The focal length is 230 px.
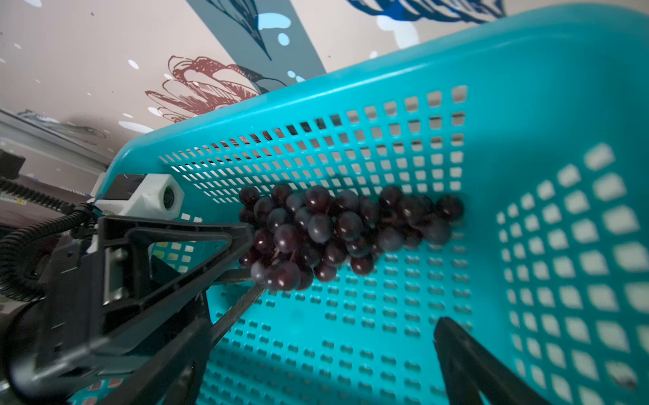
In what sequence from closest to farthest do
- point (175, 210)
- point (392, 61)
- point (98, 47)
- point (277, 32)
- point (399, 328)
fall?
point (392, 61) < point (399, 328) < point (277, 32) < point (175, 210) < point (98, 47)

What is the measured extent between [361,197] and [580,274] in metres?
0.111

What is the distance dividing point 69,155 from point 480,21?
2.485 ft

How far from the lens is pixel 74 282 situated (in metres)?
0.113

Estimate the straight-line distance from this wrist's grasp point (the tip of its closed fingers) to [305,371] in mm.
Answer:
111

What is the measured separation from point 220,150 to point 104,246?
3.77 inches

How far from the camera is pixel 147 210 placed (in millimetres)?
186

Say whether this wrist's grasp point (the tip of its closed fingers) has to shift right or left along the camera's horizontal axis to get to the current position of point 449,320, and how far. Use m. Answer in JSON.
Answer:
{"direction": "right", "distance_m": 0.049}

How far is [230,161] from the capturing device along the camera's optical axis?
0.194 metres

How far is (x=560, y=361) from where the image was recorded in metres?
0.094

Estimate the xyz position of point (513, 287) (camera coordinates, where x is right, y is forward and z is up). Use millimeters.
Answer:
(106, 126, -45)

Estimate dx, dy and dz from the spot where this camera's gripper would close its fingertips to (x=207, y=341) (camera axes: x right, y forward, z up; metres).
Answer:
(-0.049, 0.000, -0.004)

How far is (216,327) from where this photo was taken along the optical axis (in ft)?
0.616

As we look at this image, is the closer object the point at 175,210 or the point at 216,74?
the point at 175,210

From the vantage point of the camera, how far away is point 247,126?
0.512 ft

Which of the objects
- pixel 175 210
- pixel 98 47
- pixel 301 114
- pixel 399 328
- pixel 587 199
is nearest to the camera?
pixel 587 199

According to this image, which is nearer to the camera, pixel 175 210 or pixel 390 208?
pixel 390 208

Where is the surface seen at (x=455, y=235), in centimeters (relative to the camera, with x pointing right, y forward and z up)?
(9.5, 16.2, -2.4)

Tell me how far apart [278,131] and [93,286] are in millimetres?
121

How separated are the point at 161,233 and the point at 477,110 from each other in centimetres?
17.9

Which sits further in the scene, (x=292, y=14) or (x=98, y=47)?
(x=98, y=47)

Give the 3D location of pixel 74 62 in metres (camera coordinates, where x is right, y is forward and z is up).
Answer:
(-0.301, 0.276, 0.156)

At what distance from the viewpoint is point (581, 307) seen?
0.087 metres

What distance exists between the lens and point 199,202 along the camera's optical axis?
0.262 m

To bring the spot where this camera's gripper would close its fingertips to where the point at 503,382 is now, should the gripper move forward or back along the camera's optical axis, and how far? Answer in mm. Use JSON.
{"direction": "back", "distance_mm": 32}

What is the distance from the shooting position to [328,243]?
0.538 feet

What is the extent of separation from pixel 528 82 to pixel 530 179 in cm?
4.5
